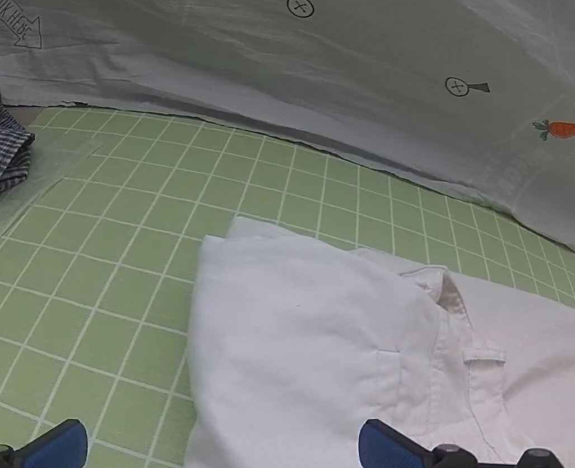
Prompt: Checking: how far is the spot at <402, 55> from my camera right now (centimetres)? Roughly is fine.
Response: 42 cm

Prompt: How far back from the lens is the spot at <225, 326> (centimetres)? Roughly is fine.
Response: 22 cm

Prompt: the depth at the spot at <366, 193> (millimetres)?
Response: 453 mm

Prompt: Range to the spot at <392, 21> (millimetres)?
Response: 391 mm

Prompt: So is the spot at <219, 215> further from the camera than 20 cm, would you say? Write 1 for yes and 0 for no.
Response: 1

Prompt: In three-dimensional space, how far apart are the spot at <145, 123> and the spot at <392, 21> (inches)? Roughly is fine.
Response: 12 in

